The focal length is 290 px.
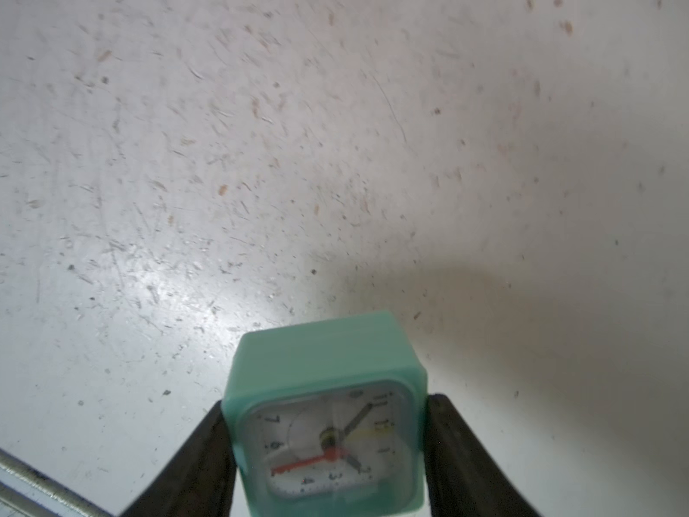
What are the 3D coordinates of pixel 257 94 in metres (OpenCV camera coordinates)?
(-0.050, -0.087, 0.160)

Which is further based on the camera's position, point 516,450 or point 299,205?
point 516,450

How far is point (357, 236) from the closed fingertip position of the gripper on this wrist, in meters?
0.099

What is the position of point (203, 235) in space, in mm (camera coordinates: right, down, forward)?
(-82, -13, 162)

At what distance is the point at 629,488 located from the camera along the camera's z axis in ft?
0.660

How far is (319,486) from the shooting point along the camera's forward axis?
0.084 m

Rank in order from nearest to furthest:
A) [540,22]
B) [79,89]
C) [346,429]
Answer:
[346,429], [79,89], [540,22]

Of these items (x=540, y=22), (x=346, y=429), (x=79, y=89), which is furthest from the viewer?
(x=540, y=22)

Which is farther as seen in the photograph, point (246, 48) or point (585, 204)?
point (585, 204)

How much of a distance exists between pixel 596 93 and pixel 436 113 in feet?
0.326

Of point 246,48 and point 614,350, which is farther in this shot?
point 614,350

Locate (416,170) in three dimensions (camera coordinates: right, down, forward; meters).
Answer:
(0.042, -0.049, 0.174)

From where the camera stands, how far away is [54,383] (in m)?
0.157

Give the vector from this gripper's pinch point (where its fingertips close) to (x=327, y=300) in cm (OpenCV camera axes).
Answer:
(-0.5, -2.6, 7.7)

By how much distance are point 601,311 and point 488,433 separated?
0.100 metres

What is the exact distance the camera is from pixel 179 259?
0.161 meters

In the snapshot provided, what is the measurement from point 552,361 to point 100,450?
0.911 feet

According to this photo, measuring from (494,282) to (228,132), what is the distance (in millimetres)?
178

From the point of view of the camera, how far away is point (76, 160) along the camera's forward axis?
0.151 meters

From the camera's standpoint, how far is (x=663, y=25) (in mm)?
186

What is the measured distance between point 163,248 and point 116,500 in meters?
0.144

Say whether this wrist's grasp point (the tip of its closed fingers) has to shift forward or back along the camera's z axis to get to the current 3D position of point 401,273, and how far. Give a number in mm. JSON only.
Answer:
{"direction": "forward", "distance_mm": 81}

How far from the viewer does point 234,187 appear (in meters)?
0.162

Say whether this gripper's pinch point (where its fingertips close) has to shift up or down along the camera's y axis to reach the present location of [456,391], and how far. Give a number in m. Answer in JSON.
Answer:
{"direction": "down", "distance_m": 0.027}

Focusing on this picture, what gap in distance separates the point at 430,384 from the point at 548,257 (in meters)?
0.102

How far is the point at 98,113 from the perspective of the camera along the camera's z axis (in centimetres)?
15.1

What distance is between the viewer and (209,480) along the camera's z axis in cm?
8.0
